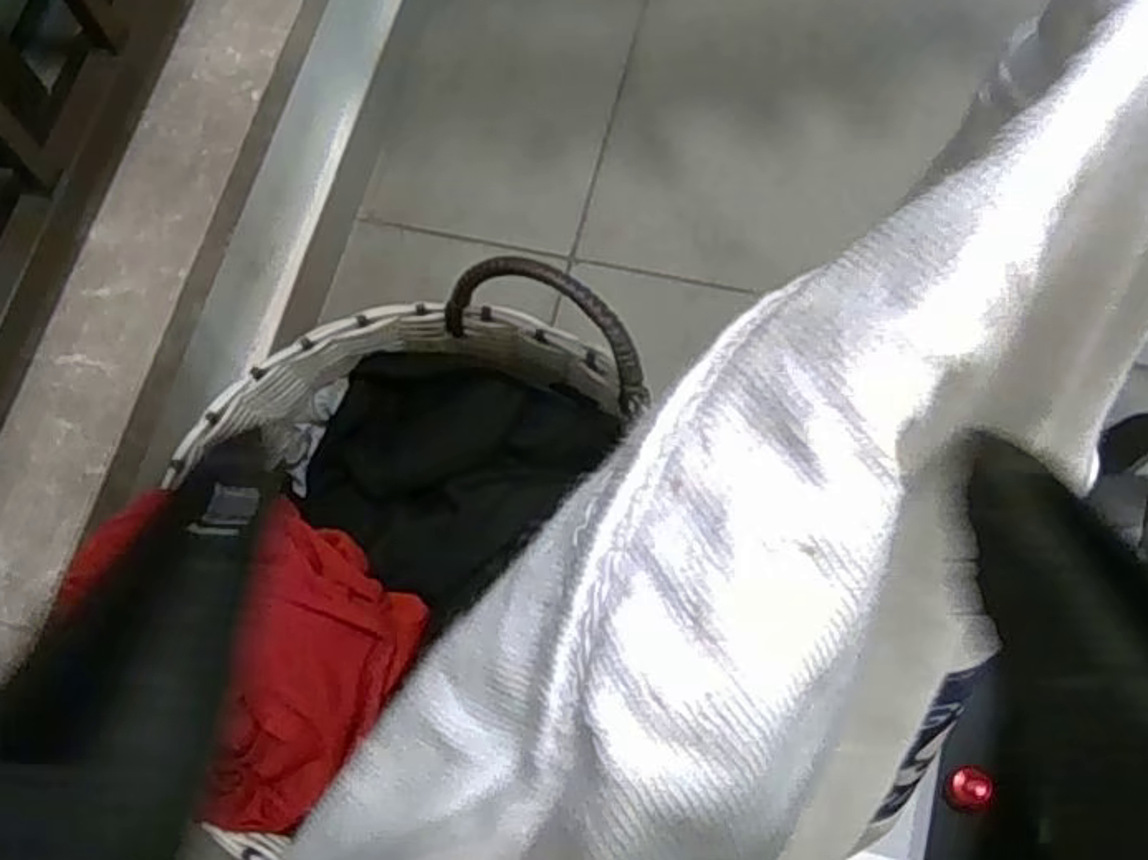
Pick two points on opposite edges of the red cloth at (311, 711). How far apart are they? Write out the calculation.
Real size: about 18.0 cm
Opposite edges: (283, 832), (352, 543)
Size in the image = sqrt((352 - 283)^2 + (832 - 543)^2) = 297 px
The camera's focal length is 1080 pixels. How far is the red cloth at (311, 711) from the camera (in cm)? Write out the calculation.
Distance = focal length * real size / size in the image = 1080 * 18.0 / 297 = 65.5 cm
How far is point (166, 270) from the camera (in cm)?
82.6
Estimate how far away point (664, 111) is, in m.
1.132
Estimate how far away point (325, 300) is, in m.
1.107
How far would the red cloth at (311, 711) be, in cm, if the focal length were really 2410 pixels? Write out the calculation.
Distance = focal length * real size / size in the image = 2410 * 18.0 / 297 = 146.1 cm
